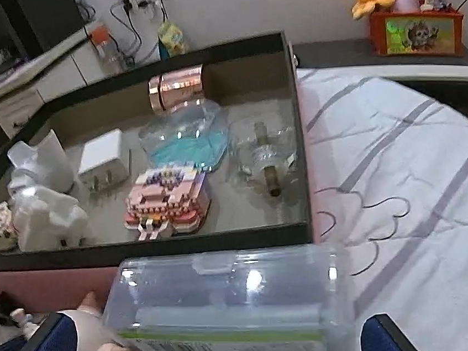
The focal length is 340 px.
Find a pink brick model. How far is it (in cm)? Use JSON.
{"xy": [169, 199], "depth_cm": 19.6}
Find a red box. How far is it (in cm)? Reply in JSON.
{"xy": [424, 32], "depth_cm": 84.1}
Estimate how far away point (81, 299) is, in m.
0.172
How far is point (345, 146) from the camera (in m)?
0.220
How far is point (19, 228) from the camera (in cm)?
19.5
